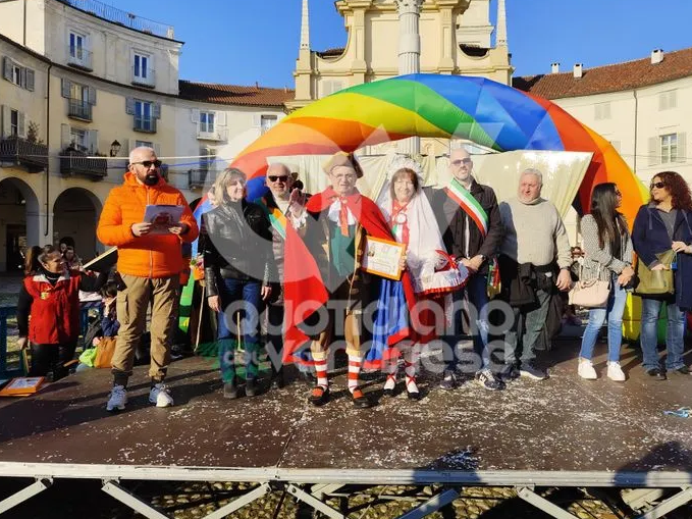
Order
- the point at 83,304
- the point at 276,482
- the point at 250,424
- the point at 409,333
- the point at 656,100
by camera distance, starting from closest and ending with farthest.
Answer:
the point at 276,482
the point at 250,424
the point at 409,333
the point at 83,304
the point at 656,100

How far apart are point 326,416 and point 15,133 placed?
84.1ft

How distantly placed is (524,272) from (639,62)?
114 feet

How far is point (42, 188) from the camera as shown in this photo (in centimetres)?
2570

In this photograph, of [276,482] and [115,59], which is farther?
[115,59]

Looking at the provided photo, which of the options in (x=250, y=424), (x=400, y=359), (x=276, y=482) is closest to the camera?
(x=276, y=482)

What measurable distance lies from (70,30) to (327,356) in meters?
31.3

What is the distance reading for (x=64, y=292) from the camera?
214 inches

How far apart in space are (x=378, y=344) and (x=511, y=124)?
3.31 meters

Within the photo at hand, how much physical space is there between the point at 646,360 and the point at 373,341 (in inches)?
101

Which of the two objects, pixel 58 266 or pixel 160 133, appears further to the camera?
pixel 160 133

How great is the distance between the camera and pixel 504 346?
4.64 m

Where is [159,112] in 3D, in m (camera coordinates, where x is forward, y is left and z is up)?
(33.32, 11.62, 9.15)

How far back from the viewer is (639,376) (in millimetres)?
4678

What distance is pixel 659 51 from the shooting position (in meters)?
31.5

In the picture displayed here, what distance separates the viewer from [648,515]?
8.73ft

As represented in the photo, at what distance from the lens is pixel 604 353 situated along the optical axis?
5.69m

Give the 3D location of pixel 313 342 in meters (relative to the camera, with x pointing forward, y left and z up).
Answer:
(4.01, 0.24, -0.62)

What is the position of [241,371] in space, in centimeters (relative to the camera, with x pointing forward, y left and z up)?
(462, 90, -96)

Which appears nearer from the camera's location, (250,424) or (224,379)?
(250,424)

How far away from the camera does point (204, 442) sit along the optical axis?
3173mm

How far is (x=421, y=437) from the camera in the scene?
3.24 meters

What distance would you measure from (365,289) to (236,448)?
1505mm
